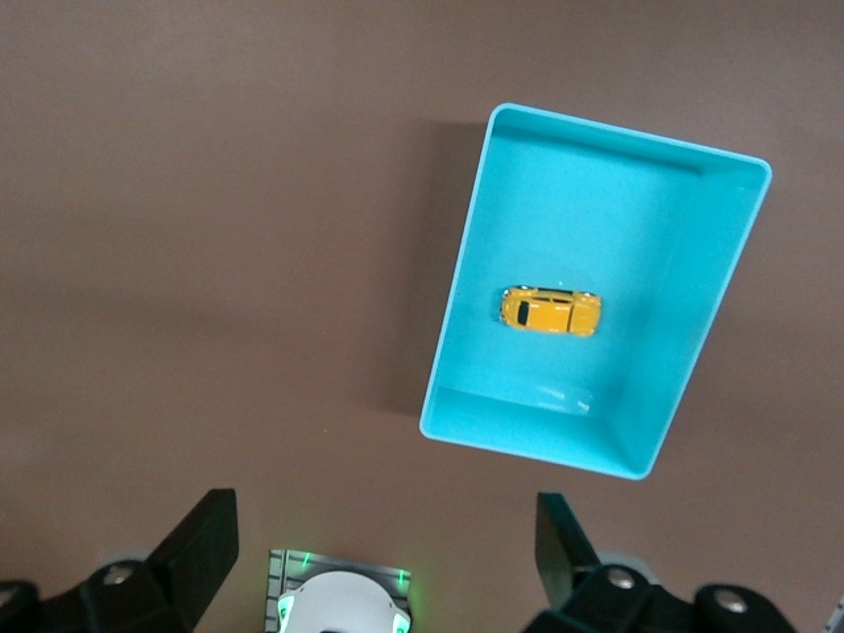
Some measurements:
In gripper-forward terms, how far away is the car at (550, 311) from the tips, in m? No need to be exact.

0.37 metres

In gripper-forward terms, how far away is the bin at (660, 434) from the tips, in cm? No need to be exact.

32 centimetres

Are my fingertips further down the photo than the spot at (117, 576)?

no

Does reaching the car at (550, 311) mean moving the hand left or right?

right

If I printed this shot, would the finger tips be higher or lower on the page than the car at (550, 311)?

lower

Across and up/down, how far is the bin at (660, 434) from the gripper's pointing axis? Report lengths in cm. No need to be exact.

right 24 centimetres, down 9 centimetres

